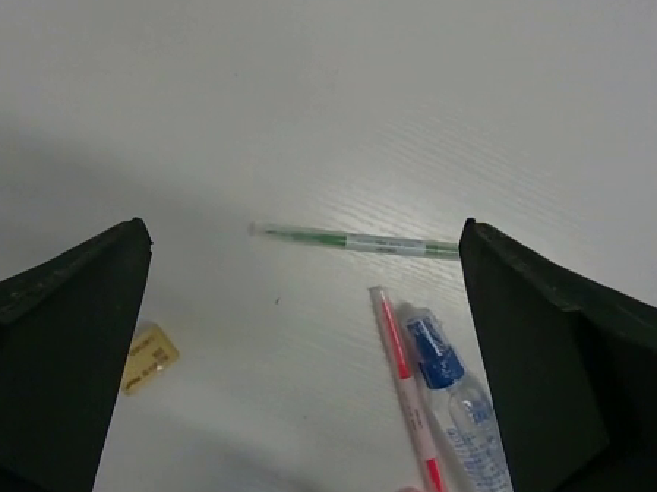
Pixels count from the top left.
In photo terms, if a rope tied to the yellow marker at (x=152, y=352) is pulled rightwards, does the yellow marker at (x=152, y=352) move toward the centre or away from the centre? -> toward the centre
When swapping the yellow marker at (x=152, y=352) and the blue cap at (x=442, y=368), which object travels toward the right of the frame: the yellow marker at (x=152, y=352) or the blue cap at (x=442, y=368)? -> the yellow marker
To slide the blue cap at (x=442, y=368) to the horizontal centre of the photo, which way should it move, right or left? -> left
